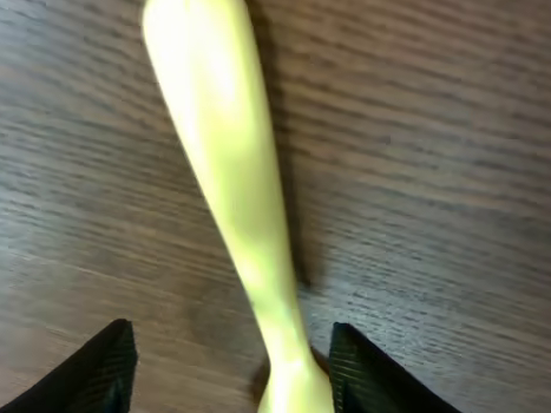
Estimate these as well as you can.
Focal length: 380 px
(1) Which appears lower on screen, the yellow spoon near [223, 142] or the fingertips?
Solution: the fingertips
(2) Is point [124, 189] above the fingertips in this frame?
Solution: yes
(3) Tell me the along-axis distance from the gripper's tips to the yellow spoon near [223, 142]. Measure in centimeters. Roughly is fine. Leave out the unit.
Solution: 1
